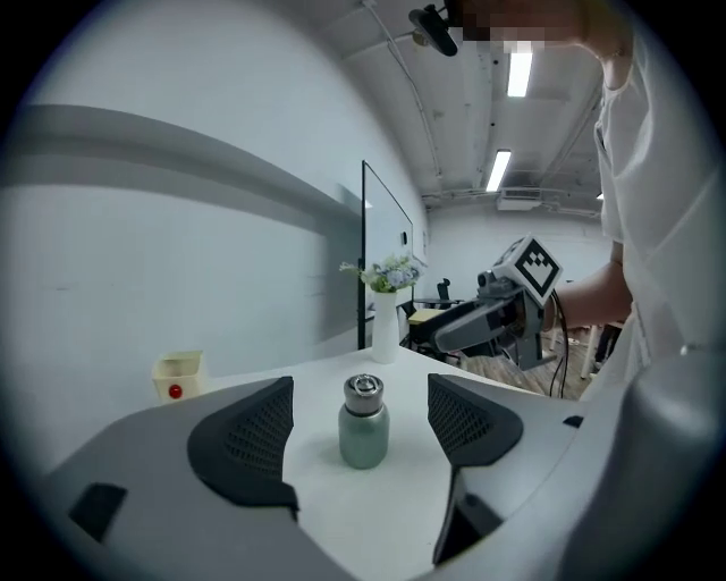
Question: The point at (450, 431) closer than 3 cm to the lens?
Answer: no

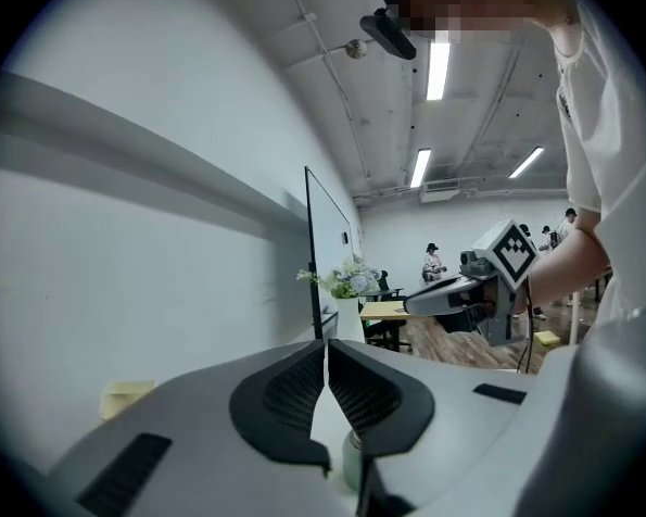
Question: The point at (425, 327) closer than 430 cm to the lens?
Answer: yes

